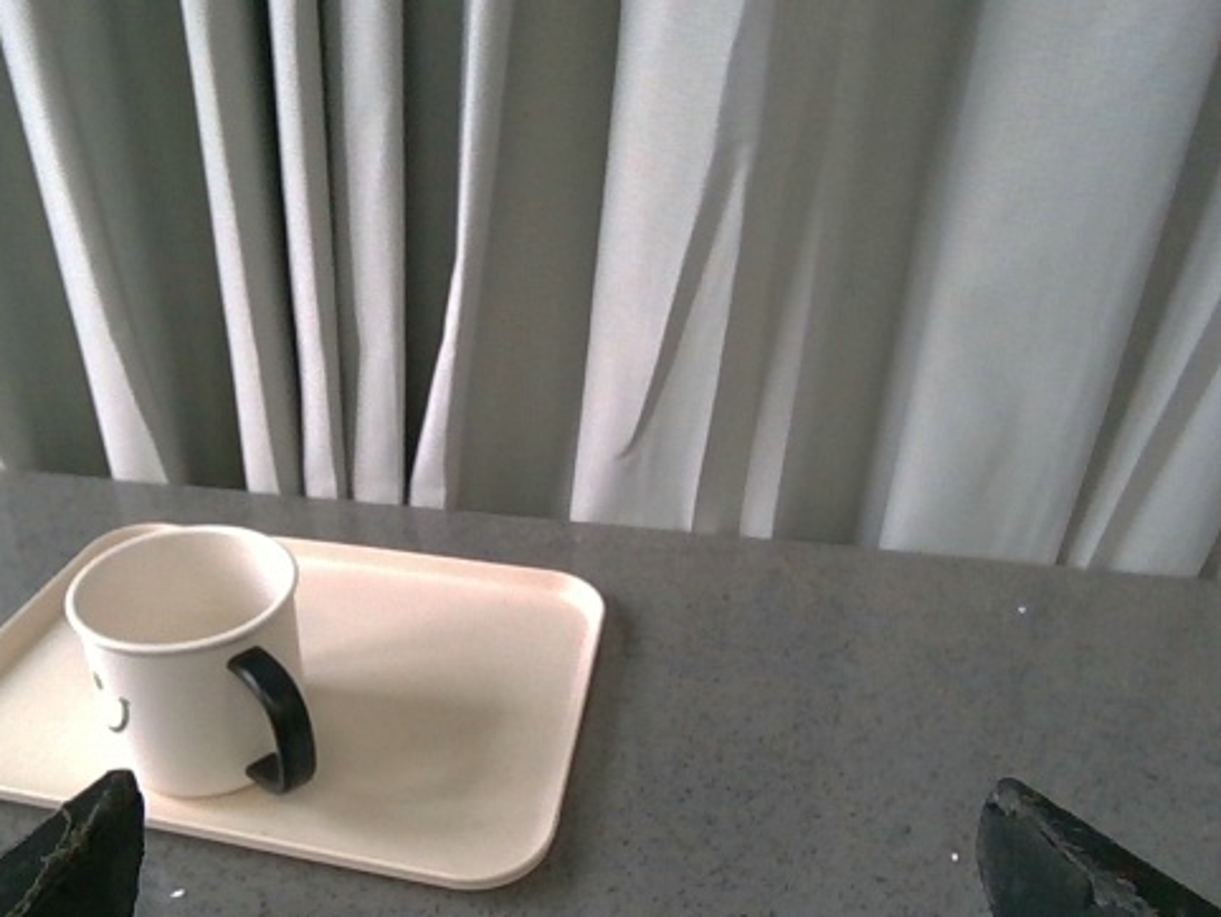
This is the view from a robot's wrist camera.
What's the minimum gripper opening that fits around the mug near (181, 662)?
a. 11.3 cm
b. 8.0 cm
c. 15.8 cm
b
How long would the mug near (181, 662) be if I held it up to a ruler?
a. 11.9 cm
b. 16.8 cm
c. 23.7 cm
a
